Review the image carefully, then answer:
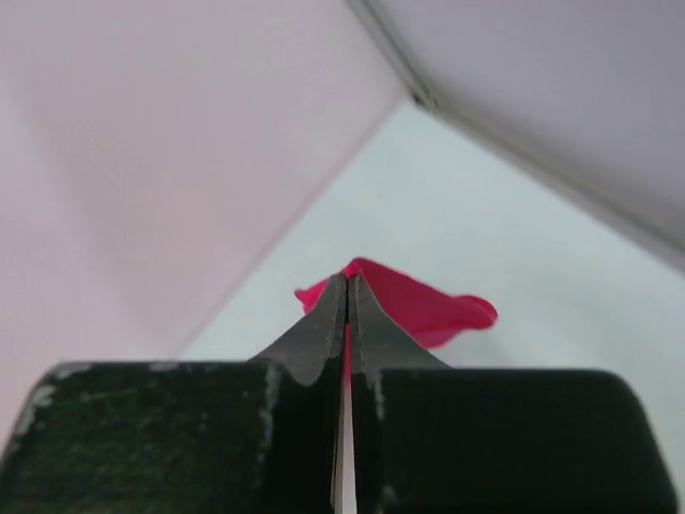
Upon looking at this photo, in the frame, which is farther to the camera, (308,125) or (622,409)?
(308,125)

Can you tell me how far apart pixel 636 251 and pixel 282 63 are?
0.54 meters

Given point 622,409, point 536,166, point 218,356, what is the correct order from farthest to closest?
1. point 218,356
2. point 536,166
3. point 622,409

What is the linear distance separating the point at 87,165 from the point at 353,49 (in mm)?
437

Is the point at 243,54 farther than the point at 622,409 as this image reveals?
Yes

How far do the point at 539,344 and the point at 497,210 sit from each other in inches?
7.93

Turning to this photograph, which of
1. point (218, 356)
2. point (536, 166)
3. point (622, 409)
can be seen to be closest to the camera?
point (622, 409)

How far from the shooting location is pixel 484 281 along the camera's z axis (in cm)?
56.3

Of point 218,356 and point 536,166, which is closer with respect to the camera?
point 536,166

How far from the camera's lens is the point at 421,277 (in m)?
0.62

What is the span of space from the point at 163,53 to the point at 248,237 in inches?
13.10

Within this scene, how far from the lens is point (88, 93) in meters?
0.53

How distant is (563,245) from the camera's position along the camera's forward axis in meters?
0.52

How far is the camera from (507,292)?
1.764 ft

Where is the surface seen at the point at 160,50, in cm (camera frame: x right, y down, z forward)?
(-23.0, -26.0, 54.0)

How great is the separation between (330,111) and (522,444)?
2.394 feet

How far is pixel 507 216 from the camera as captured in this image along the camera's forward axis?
0.58m

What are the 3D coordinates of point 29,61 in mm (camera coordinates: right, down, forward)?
(-354, -217, 481)

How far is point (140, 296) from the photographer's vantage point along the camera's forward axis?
72.5 centimetres

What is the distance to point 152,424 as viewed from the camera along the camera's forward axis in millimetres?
35

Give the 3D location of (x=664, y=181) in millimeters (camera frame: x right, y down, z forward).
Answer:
(320, -67, 395)

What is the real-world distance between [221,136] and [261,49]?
5.53 inches

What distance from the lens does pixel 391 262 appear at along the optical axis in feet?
2.17
